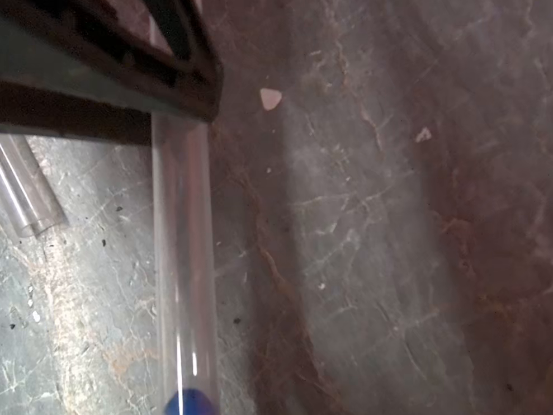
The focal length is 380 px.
How far does the spot at column 356, row 343 lie from the point of view of this shot in cm? Use a full sentence. From the lens, the spot at column 356, row 343 is about 15.1 centimeters away.
Along the viewing direction, how far away is the spot at column 327, row 69 in cm? Use a full sentence. The spot at column 327, row 69 lies at roughly 16.7 centimeters from the camera.
Less than 35 centimeters between the lens and the spot at column 481, row 344? yes
